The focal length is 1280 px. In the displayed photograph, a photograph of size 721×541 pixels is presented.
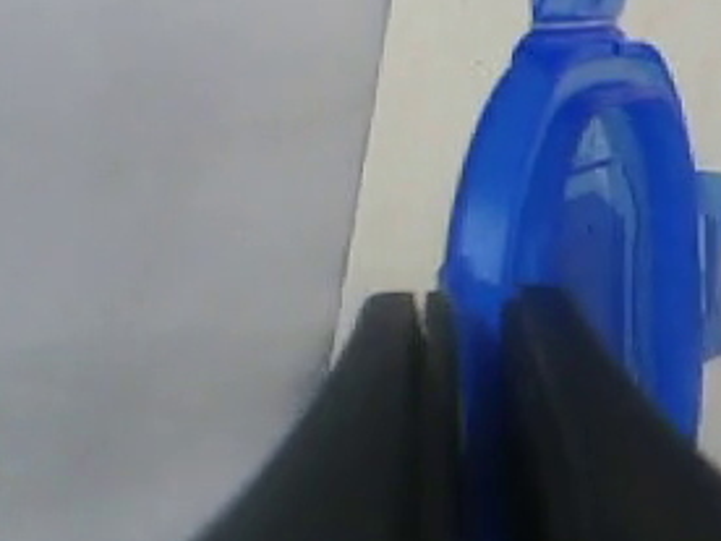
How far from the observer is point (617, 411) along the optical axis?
9.6 centimetres

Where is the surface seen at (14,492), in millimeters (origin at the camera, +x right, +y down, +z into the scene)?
(-129, 81, 513)

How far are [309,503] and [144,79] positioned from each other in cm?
42.2

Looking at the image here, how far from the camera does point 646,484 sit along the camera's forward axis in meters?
0.085

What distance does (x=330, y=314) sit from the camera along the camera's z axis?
0.573 m

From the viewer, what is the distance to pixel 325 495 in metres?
0.087

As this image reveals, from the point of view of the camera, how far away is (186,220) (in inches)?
20.42

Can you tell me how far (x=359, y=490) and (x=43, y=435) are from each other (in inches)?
17.47

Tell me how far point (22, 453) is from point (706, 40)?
0.295m

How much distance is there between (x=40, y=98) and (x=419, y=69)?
15.1 cm

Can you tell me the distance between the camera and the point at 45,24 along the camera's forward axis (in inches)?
18.27

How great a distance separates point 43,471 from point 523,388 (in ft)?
1.438

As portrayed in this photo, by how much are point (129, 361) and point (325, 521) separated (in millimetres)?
450

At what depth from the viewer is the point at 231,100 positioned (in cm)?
51.2

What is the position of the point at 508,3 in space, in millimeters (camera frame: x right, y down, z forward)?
(56, -102, 482)

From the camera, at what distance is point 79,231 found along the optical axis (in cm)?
49.5

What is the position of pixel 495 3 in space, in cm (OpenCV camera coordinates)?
(5.2, -10.3, 48.7)

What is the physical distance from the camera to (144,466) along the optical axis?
54.3cm
